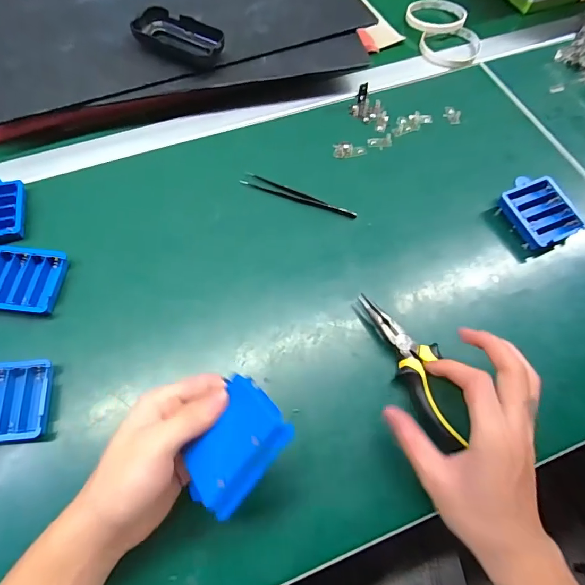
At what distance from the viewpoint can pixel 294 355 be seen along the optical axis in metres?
0.376

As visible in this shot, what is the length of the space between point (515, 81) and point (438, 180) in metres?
0.208

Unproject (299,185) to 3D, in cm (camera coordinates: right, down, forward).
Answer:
(0.7, -12.2, 45.3)

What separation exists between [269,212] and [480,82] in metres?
0.345

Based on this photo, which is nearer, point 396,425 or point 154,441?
point 154,441

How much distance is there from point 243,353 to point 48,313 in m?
0.190

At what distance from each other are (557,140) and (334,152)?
0.270 m

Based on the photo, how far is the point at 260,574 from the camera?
295mm

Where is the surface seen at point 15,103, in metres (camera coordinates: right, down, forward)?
(-0.301, -0.205, 0.404)

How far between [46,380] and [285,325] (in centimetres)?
21.8

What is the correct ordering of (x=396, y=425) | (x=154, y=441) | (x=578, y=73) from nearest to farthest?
(x=154, y=441) < (x=396, y=425) < (x=578, y=73)

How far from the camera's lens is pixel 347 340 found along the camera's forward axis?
0.386 m

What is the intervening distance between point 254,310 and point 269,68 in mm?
302

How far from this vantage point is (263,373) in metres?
0.364

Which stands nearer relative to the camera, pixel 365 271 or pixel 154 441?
pixel 154 441

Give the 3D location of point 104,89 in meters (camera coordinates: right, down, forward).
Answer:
(-0.214, -0.231, 0.432)

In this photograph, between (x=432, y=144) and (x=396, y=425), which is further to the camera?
(x=432, y=144)

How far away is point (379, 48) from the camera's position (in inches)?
21.72

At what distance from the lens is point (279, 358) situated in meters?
0.373

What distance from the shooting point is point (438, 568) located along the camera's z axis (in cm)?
47.5

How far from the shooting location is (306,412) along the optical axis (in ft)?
1.161

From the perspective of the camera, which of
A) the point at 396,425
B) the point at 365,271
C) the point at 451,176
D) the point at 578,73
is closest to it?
the point at 396,425

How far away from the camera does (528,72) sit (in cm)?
56.1
